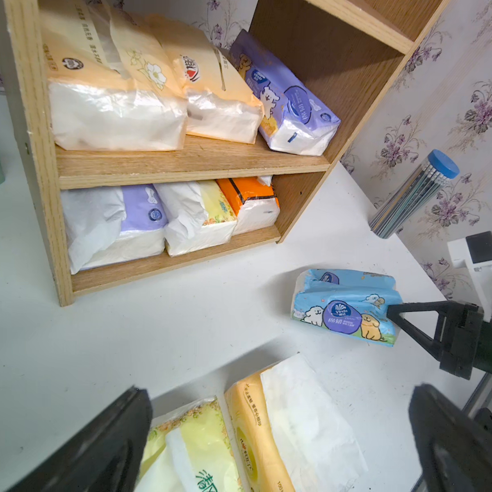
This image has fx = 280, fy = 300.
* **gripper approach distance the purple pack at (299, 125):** 27.1 centimetres.
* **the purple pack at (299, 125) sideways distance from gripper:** Right by 2.0 centimetres.
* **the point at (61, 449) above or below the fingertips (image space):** Below.
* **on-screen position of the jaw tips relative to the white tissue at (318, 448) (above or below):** Above.
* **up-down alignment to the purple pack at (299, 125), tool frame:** Up by 5.8 centimetres.
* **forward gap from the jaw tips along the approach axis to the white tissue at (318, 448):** 9.6 centimetres.
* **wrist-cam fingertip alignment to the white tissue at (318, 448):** Right by 3.6 centimetres, down by 20.7 centimetres.
